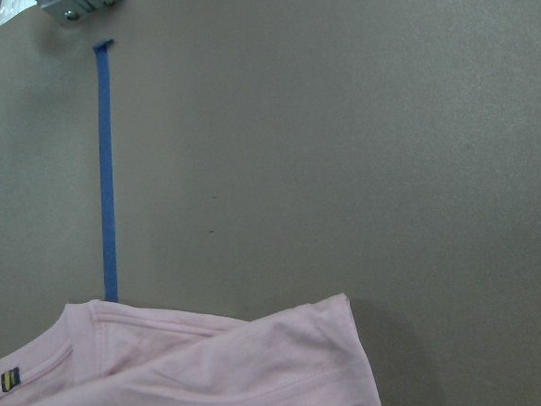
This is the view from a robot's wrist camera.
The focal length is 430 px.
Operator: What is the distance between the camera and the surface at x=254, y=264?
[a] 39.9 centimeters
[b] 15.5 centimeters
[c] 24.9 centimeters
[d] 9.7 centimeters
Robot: [c] 24.9 centimeters
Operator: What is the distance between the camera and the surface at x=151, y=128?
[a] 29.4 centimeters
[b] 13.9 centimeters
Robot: [a] 29.4 centimeters
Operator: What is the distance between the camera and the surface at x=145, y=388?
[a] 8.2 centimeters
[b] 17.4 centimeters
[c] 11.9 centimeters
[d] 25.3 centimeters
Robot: [d] 25.3 centimeters
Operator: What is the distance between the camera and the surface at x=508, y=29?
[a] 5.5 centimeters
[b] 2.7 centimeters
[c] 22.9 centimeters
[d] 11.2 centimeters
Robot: [c] 22.9 centimeters
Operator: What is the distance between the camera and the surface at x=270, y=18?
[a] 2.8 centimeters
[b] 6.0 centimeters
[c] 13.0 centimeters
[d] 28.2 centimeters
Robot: [d] 28.2 centimeters
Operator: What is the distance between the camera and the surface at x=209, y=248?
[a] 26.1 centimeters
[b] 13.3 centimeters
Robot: [a] 26.1 centimeters
